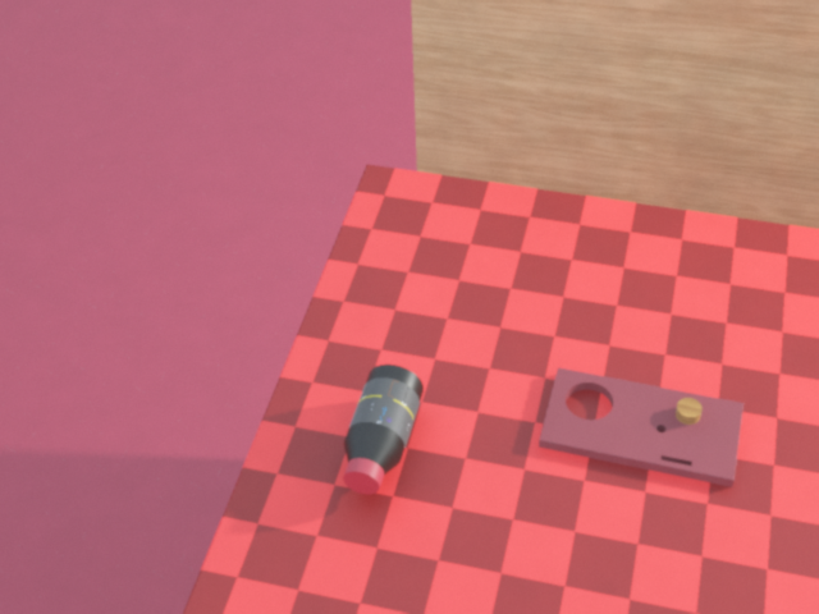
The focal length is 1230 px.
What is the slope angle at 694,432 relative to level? 0°
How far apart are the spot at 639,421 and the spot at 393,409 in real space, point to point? 21 centimeters
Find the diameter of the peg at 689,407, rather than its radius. 2 centimeters
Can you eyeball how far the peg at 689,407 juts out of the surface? 1 centimeter
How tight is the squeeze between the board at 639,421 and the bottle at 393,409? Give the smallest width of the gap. 10 centimeters
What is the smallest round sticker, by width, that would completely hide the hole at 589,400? 4 centimeters
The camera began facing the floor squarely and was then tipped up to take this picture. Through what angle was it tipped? 42°
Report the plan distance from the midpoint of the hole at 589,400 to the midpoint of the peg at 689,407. 8 centimeters
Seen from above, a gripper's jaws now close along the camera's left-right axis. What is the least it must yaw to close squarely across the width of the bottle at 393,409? 17°
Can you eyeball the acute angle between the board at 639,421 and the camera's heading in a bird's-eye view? 72°
